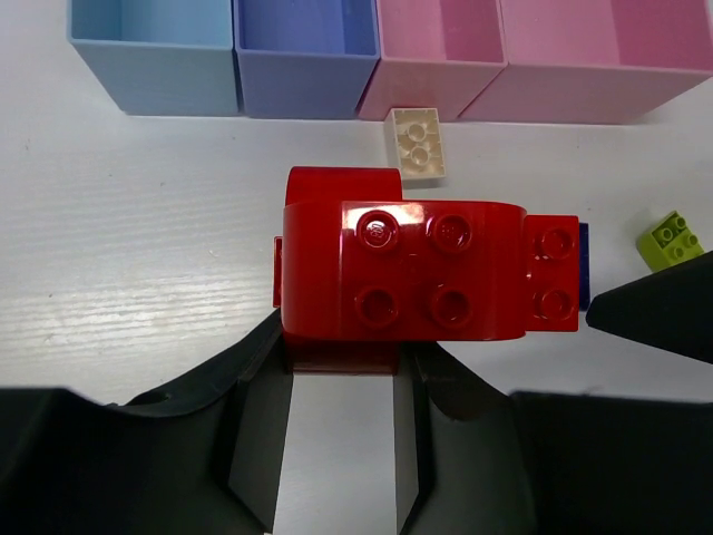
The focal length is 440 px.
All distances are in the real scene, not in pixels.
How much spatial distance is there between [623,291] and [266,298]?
190mm

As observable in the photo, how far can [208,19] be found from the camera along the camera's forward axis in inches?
11.16

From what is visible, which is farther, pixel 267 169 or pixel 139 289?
pixel 267 169

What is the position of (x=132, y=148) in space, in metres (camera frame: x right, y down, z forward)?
(-0.138, -0.075, 0.267)

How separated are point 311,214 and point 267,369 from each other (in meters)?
0.04

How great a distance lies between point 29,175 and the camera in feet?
0.83

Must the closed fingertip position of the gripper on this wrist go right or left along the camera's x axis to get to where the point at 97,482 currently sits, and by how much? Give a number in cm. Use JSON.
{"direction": "left", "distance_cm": 2.0}

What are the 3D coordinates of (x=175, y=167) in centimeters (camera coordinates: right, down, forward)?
(-11.3, -6.5, 27.1)

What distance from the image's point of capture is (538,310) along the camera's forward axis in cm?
11.3

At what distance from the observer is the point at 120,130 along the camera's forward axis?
26.7 centimetres

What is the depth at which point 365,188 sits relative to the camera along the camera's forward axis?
12.2 cm

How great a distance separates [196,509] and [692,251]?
0.38 m

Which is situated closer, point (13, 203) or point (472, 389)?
point (472, 389)

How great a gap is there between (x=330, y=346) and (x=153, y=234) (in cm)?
19.1

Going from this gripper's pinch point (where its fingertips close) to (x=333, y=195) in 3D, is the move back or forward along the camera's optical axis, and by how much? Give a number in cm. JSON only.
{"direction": "back", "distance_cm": 2.9}

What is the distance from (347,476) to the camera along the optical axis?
0.27 meters

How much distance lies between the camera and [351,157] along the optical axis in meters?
0.29

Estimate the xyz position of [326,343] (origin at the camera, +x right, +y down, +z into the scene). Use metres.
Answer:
(-0.008, 0.019, 0.117)

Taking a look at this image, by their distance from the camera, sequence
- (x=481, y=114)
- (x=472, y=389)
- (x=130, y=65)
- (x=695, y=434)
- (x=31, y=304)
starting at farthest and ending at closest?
1. (x=481, y=114)
2. (x=31, y=304)
3. (x=130, y=65)
4. (x=472, y=389)
5. (x=695, y=434)

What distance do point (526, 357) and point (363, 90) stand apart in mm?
208

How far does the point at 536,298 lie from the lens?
114 millimetres

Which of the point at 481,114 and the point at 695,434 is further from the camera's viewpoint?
the point at 481,114

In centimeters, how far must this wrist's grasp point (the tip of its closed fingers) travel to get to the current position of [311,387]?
13.6

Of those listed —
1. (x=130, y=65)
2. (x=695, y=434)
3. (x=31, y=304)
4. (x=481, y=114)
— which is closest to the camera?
(x=695, y=434)

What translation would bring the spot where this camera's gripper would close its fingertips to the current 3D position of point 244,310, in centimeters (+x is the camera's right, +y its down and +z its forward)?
(-6.3, 0.7, 11.9)

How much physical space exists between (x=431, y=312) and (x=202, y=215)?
214 mm

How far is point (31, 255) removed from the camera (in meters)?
0.25
